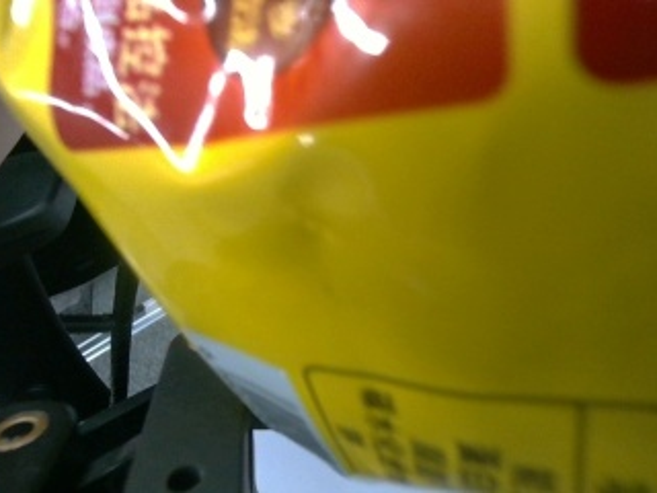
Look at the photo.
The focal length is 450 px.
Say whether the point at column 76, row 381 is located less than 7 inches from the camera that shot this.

no

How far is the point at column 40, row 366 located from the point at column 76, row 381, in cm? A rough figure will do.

4 centimeters

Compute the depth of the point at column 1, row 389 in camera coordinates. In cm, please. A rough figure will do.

29 centimeters

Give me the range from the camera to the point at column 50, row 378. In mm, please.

311 millimeters

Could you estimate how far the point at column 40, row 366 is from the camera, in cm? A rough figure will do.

30 centimeters

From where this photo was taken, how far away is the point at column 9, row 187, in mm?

241 millimeters

